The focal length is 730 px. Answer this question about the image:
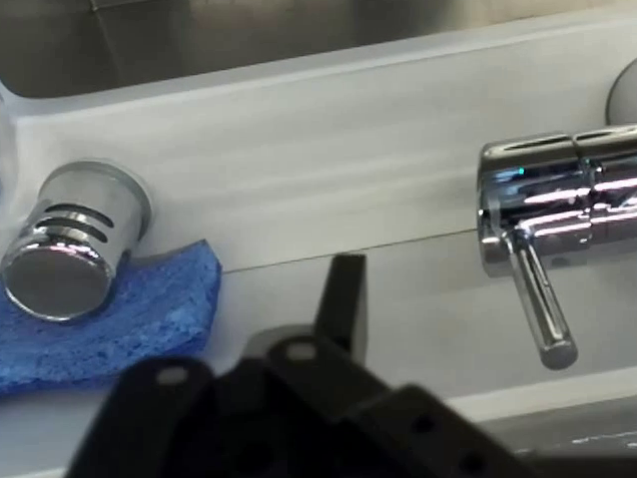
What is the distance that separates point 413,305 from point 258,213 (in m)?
0.081

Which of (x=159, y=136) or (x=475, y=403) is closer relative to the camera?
(x=475, y=403)

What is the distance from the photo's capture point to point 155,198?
33.1 centimetres

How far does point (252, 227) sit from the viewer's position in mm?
340

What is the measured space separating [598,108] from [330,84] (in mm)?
117

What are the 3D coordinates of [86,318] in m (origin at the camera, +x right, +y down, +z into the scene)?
(-0.091, 0.031, 0.309)

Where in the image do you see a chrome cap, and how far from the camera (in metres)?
(77,242), 0.282 metres

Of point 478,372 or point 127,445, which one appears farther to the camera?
point 478,372

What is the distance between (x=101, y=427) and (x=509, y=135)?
247mm

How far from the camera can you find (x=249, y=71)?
0.309m

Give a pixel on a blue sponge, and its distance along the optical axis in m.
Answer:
[167, 312], 0.290 m

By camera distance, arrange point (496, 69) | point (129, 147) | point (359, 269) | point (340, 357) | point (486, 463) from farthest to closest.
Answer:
point (129, 147) > point (496, 69) > point (359, 269) > point (340, 357) > point (486, 463)

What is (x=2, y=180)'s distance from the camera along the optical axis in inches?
12.17

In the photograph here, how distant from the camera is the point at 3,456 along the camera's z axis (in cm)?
28.1

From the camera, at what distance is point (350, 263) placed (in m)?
0.152

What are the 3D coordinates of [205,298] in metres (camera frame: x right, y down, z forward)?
(-0.045, 0.024, 0.312)

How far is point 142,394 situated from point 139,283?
0.223m

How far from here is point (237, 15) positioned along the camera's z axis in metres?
0.400

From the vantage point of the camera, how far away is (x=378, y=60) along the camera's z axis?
11.64 inches
